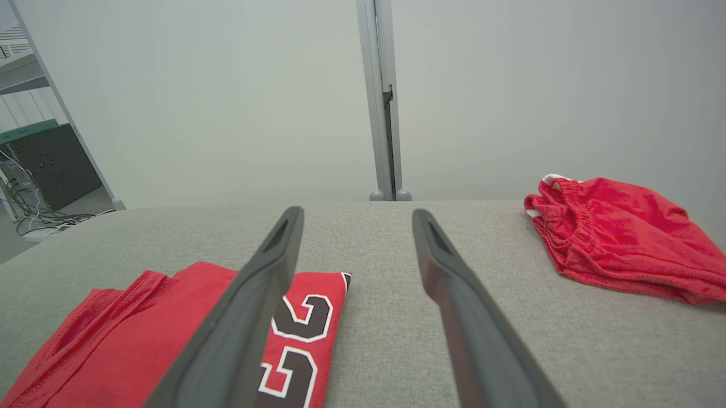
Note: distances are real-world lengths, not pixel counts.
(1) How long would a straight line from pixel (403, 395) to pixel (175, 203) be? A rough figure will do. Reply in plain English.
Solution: Somewhere around 101 cm.
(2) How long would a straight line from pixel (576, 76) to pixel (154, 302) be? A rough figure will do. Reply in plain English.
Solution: Somewhere around 75 cm.
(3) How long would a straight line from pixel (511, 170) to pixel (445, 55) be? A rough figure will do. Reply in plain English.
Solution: Somewhere around 30 cm.
